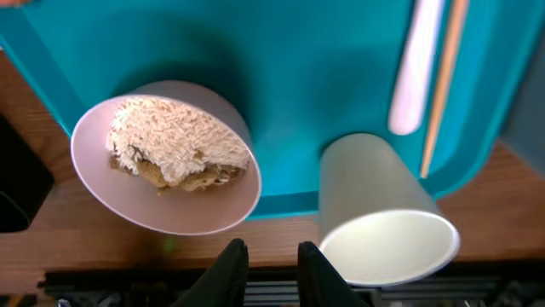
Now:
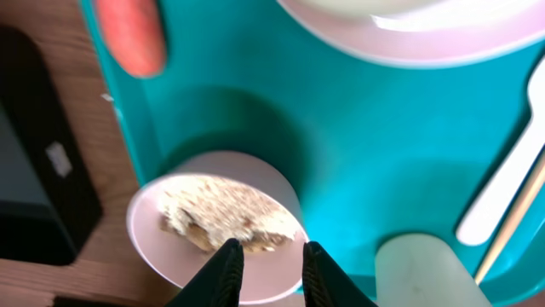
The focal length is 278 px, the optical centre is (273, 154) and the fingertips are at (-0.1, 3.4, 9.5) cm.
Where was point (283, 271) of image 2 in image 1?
[238, 202]
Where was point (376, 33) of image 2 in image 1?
out of view
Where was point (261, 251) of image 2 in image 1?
[214, 182]
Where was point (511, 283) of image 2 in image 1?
[452, 169]
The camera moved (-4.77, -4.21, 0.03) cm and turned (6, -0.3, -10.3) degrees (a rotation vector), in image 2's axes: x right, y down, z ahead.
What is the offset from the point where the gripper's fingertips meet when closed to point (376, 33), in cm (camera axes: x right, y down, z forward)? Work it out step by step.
Match in image 1: out of view, so can't triangulate
Depth ≈ 12.8 cm
Right of the camera = (x - centre x) · depth / focal length = (376 - 273) · 12.8 / 278 = 4.7 cm
Down from the camera = (y - centre y) · depth / focal length = (33 - 154) · 12.8 / 278 = -5.6 cm
From the fingertips = (right, down, depth) - fingertips = (4.7, -5.6, 12.8) - (-0.1, 3.4, 9.5) = (4.8, -9.0, 3.3) cm
Between the fingers? no
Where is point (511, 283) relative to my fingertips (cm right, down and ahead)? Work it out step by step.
Match in image 1: (452, 169)
Lens distortion: small
Corrected for the turn = (452, 169) rotated by (-6, 0.3, 10.3) degrees = (449, 231)
Shift in x = 449 - 511 = -62 px
Pixels from centre = 449 - 273 = 176 px
Depth = (focal length · move right - pixels from centre · move ahead) / shift = (278 · (-4.77) - 176 · 0.03) / (-62) = (-1326.06 - 5.28) / (-62) = -1331.34 / (-62) = 21.5 cm
Right of the camera ≈ 18.6 cm
Down from the camera ≈ 10.2 cm
From the fingertips = (right, down, depth) - fingertips = (18.6, 10.2, 21.5) - (-0.1, 3.4, 9.5) = (18.7, 6.8, 12.0) cm
Between the fingers? no
